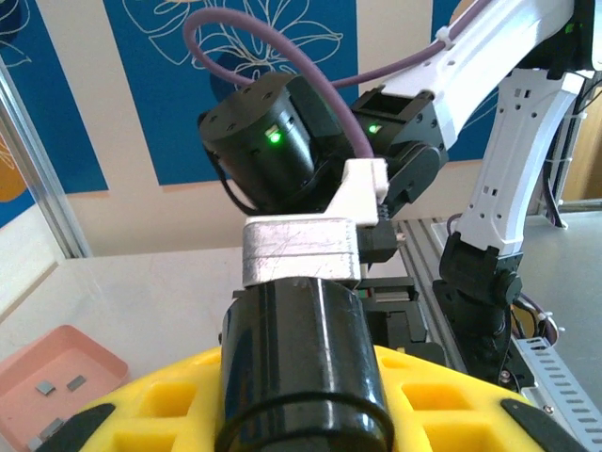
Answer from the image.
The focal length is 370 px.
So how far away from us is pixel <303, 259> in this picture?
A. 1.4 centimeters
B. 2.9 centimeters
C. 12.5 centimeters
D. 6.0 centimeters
C. 12.5 centimeters
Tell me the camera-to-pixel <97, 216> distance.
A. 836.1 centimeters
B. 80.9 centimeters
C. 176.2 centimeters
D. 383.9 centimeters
B. 80.9 centimeters
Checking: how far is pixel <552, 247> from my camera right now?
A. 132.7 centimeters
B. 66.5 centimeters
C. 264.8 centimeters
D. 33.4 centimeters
B. 66.5 centimeters
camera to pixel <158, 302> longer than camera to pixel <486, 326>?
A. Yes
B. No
A. Yes
